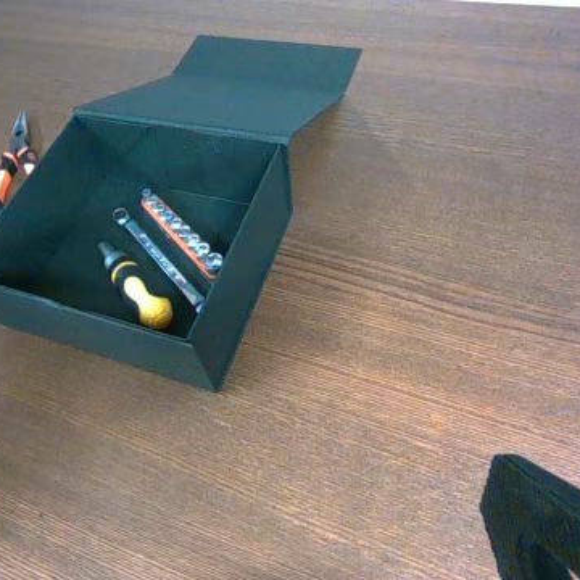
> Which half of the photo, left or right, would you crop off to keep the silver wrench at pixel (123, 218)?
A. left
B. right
B
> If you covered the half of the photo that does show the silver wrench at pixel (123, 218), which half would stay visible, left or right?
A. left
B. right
B
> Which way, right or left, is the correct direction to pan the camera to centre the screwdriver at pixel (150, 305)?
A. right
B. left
B
